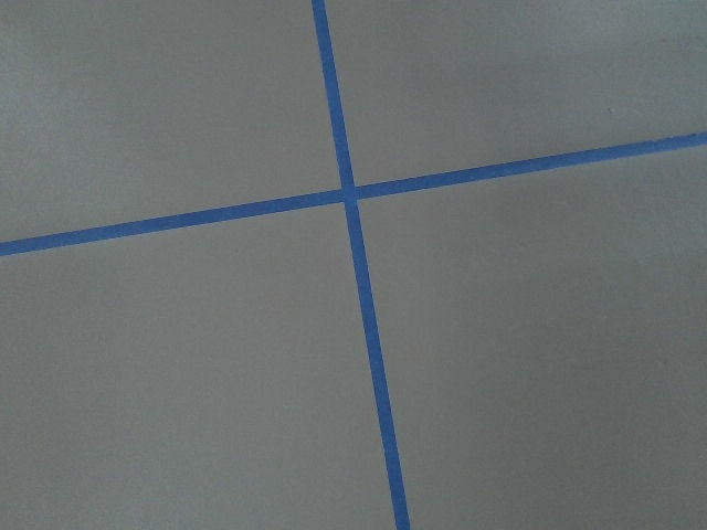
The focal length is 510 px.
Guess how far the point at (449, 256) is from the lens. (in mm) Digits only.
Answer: 380
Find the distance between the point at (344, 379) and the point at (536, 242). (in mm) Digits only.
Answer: 174
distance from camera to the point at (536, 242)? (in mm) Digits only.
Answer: 381
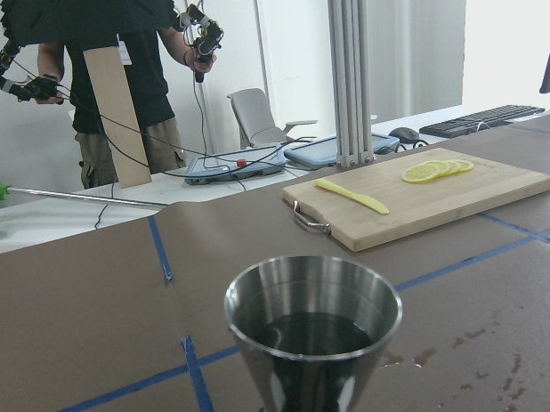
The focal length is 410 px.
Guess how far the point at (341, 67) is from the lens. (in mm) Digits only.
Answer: 723
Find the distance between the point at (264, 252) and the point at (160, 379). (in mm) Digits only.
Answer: 220
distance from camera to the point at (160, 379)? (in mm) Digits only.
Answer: 342
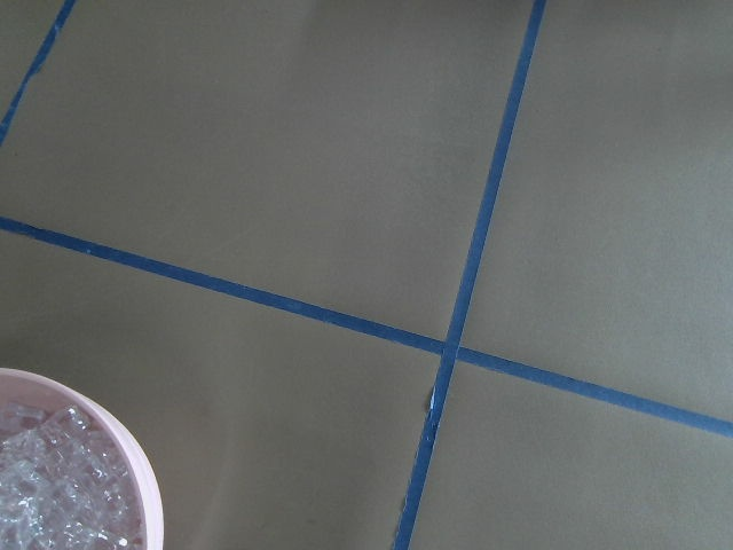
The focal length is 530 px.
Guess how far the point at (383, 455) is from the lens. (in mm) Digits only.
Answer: 373
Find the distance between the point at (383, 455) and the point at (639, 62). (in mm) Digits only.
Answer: 385
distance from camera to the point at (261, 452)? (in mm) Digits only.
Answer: 374
